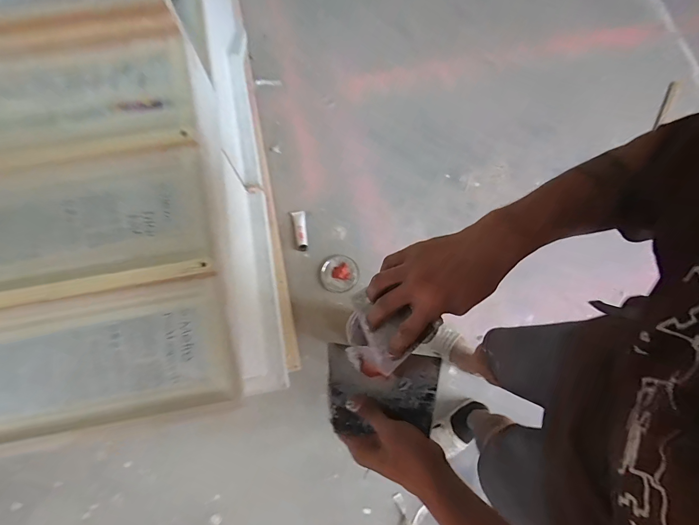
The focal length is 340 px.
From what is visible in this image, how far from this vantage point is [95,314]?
0.486 m

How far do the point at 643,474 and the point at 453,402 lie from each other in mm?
1054

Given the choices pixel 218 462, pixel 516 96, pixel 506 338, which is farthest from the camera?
pixel 516 96

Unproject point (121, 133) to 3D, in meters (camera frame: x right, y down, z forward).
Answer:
(-0.345, -0.195, 0.516)

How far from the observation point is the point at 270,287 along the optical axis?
3.333 ft

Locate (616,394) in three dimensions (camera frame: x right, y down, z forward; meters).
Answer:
(0.384, 0.189, 0.489)

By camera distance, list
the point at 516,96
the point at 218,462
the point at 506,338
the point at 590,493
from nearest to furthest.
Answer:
the point at 590,493 → the point at 506,338 → the point at 218,462 → the point at 516,96

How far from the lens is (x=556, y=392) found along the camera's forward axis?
545 mm

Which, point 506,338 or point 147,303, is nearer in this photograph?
point 147,303

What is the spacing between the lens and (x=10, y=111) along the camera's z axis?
0.517 meters

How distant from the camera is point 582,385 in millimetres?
521

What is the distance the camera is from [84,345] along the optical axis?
48.4 cm

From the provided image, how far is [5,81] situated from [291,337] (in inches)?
36.74

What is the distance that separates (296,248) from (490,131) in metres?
1.080

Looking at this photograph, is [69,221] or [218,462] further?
[218,462]

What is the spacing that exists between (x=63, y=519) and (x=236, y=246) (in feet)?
3.506

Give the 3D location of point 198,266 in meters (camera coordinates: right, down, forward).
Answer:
(-0.219, 0.006, 0.492)

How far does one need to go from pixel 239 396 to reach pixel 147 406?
123 millimetres

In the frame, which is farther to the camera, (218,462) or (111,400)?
(218,462)

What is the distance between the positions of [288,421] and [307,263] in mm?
596

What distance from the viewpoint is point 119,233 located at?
0.505 meters

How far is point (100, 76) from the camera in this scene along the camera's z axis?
1.701 ft

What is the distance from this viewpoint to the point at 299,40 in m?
1.623
